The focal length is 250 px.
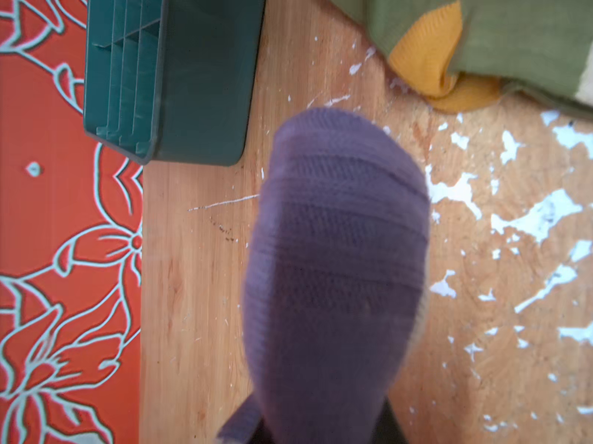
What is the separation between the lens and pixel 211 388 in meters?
0.326

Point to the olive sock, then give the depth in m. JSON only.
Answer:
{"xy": [520, 50], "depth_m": 0.093}

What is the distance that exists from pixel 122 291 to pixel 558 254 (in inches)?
24.34

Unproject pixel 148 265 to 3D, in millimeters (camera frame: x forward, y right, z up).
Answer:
(481, -261, -72)

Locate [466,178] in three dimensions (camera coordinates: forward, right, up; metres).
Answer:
(0.122, 0.090, 0.022)

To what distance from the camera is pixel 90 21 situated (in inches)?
14.64

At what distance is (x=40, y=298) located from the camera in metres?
0.446

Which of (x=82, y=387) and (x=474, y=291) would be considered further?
(x=82, y=387)

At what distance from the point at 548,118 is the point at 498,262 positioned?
0.065m

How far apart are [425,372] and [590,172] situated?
123 mm

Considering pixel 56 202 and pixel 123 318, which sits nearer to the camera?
pixel 56 202

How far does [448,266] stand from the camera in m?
0.130

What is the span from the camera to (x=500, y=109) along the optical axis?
11.1 cm

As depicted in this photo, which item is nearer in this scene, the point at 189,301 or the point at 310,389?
the point at 310,389

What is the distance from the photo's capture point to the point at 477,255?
120 millimetres

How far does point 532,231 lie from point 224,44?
0.814 ft

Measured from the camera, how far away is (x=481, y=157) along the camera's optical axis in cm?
11.7

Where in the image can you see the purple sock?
(339, 269)

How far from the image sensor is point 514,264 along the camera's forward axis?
11.0 centimetres
